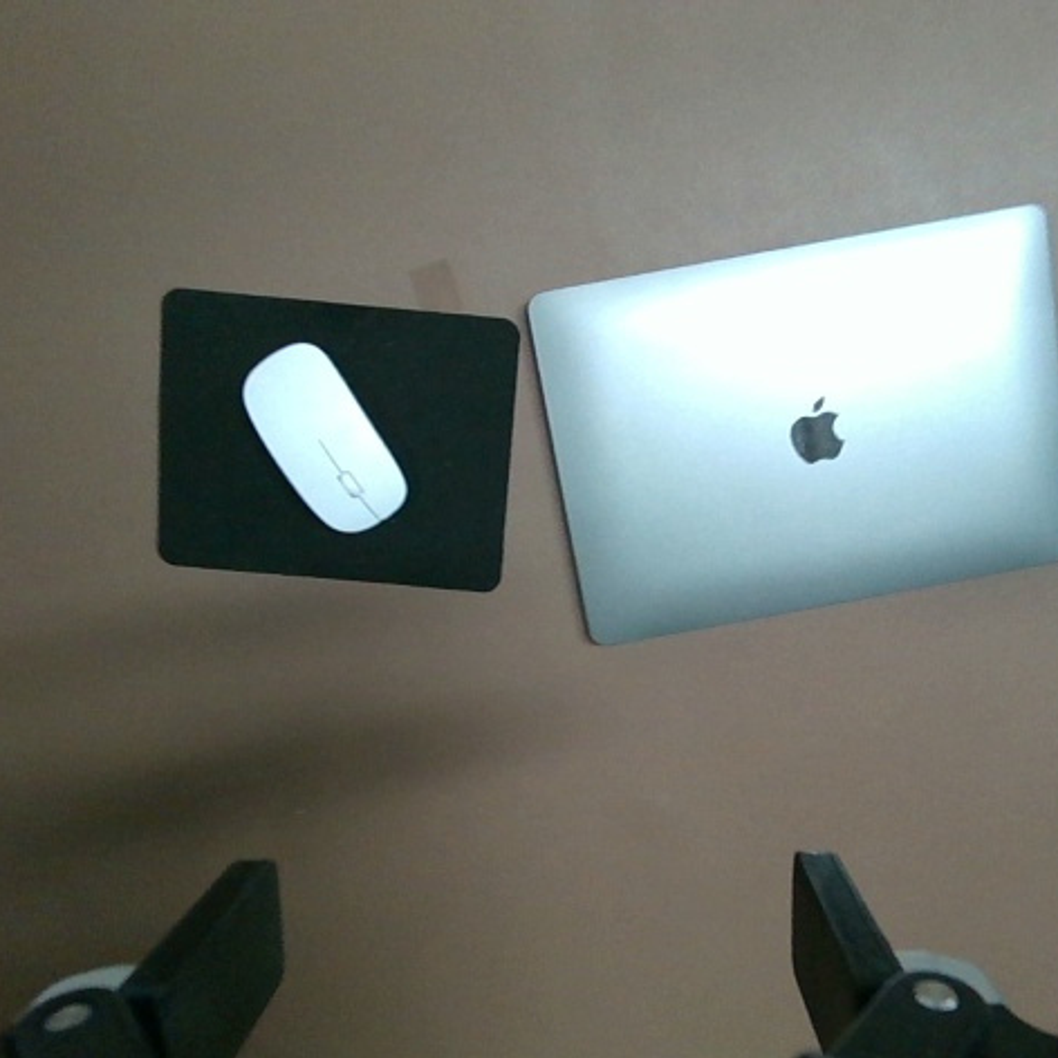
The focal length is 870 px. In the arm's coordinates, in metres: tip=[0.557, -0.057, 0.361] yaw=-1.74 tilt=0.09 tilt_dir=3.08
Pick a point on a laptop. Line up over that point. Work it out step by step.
Laptop: at (821, 424)
Going straight down, the gripper lands at: (573, 548)
Gap right in the image ≈ 0.146 m
Gap up in the image ≈ 0.070 m
Image right, in the arm's axes = (cos(yaw), sin(yaw)) = (cos(-1.74), sin(-1.74)) = (-0.168, -0.986)
Image up, in the arm's axes = (-sin(yaw), cos(yaw)) = (0.986, -0.168)
Move = gap right * image right + gap up * image up = 0.146 * (-0.168, -0.986) + 0.070 * (0.986, -0.168) = (0.044, -0.156) m
Goal = tip + move = (0.557, -0.057) + (0.044, -0.156) = (0.601, -0.213) m
Length of the move = sqrt(0.044^2 + (-0.156)^2) = 0.162 m
Already lined up (within 0.02 m)? 0.162 >= 0.02, so no
